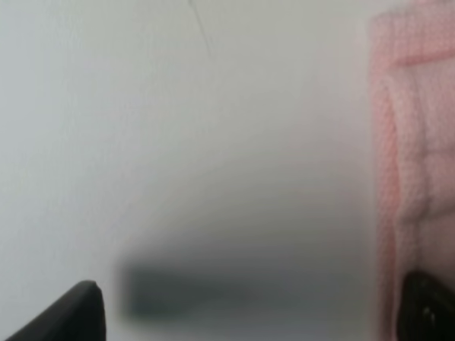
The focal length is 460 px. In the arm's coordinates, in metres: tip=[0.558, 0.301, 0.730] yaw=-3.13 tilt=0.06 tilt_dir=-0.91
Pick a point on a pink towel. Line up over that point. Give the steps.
Pink towel: pixel (421, 65)
Going straight down, the gripper lands at: (246, 288)
Error right in the picture ≈ 0.040 m
Error up in the picture ≈ 0.061 m
Picture right, in the arm's axes = (cos(yaw), sin(yaw)) = (cos(-3.13), sin(-3.13)) = (-1.000, -0.012)
Picture up, in the arm's axes = (-sin(yaw), cos(yaw)) = (0.012, -1.000)
Move = error right × picture right + error up × picture up = 0.040 × (-1.000, -0.012) + 0.061 × (0.012, -1.000) = (-0.039, -0.061) m
New position = tip + move = (0.558, 0.301) + (-0.039, -0.061) = (0.519, 0.240) m
Distance to move = √((-0.039)² + (-0.061)²) = 0.072 m
Lined up to begin with (within 0.02 m)? 0.072 ≥ 0.02, so no
